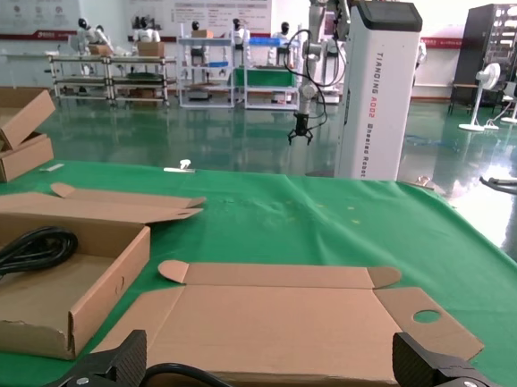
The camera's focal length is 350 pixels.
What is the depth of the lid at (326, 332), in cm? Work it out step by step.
Actual size ~ 34.6 cm
Edges: (113, 327), (475, 337)
Size in the image = sqrt((475 - 113)**2 + (337 - 327)**2) = 362 px
Distance = focal length * actual size / size in the image = 350 * 34.6 / 362 = 33.5 cm
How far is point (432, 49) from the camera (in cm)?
529.7
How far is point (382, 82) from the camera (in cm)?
145.2
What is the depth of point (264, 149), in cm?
348.6
